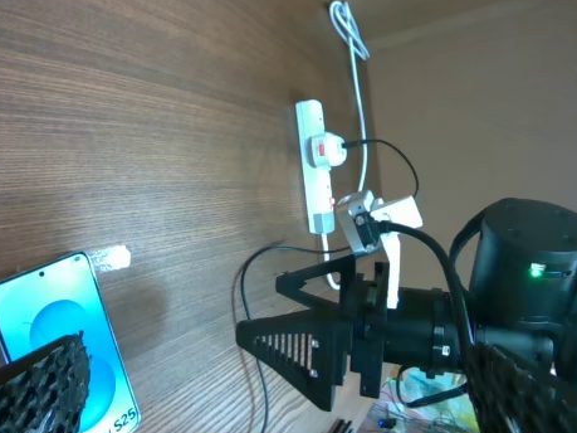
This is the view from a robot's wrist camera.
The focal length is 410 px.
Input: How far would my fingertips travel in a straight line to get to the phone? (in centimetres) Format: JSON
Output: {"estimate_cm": 22.7}
